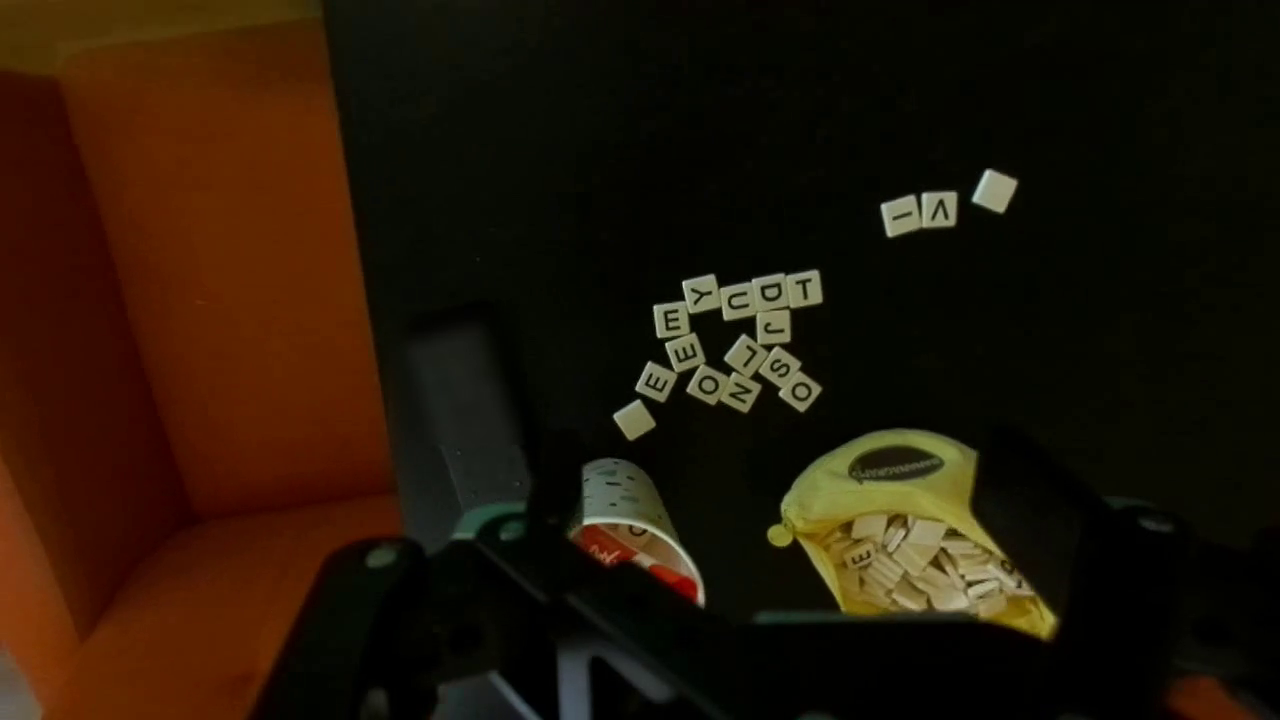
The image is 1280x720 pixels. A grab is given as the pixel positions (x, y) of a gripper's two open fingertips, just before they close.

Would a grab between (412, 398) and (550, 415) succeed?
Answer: Yes

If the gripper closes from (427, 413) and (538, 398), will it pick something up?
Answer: Yes

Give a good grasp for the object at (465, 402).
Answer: [[421, 421], [542, 389]]

